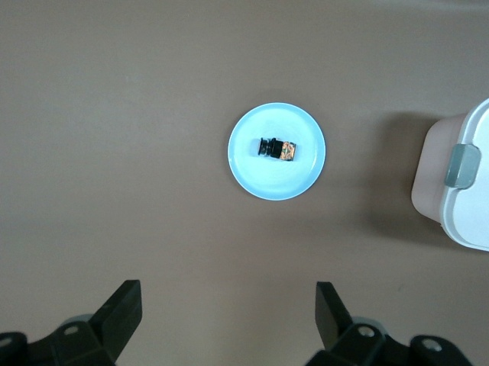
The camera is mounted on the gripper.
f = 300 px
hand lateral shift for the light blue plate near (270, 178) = 6 cm right
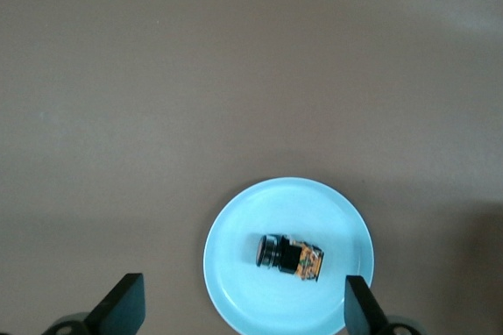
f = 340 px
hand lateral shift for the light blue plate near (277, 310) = 2 cm right
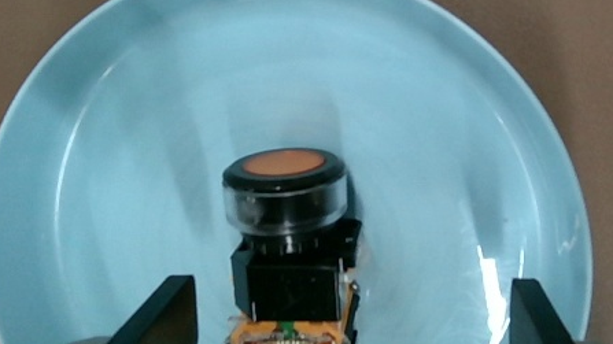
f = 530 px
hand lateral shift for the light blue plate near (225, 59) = 4 cm left
